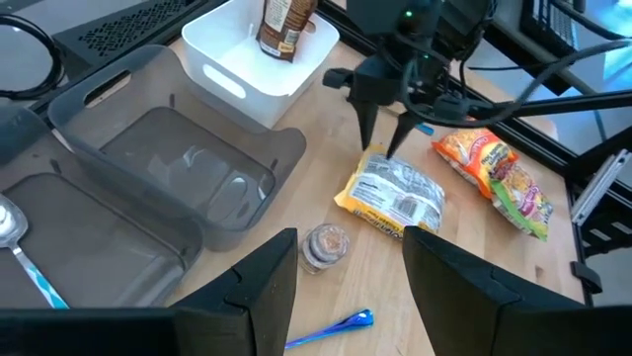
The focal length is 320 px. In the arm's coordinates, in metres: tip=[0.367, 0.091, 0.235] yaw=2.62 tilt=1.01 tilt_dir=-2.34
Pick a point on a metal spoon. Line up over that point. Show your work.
Metal spoon: pixel (10, 214)
Spot straight below the gripper: (235, 343)
Offset right in the picture: about -0.200 m
Offset up in the picture: about 0.080 m
Picture right, in the arm's axes = (cos(yaw), sin(yaw)) = (cos(2.62), sin(2.62)) = (-0.867, 0.498)
Picture up, in the arm's axes = (-sin(yaw), cos(yaw)) = (-0.498, -0.867)
Move = offset right * picture right + offset up * picture up = -0.200 * (-0.867, 0.498) + 0.080 * (-0.498, -0.867) = (0.134, -0.169) m
Goal = tip + move = (0.367, 0.091) + (0.134, -0.169) = (0.501, -0.078) m
Distance to move = sqrt(0.134^2 + (-0.169)^2) = 0.216 m
Lined up already (within 0.02 m)? 0.216 >= 0.02, so no
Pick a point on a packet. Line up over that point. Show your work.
Packet: pixel (391, 196)
Spot straight below the gripper: (235, 343)
Offset right in the picture: about 0.159 m
Offset up in the picture: about 0.167 m
Picture right, in the arm's axes = (cos(yaw), sin(yaw)) = (cos(2.62), sin(2.62)) = (-0.867, 0.498)
Picture up, in the arm's axes = (-sin(yaw), cos(yaw)) = (-0.498, -0.867)
Move = offset right * picture right + offset up * picture up = 0.159 * (-0.867, 0.498) + 0.167 * (-0.498, -0.867) = (-0.221, -0.066) m
Goal = tip + move = (0.367, 0.091) + (-0.221, -0.066) = (0.146, 0.025) m
Distance to move = sqrt((-0.221)^2 + (-0.066)^2) = 0.231 m
Lined up already (within 0.02 m)? 0.231 >= 0.02, so no
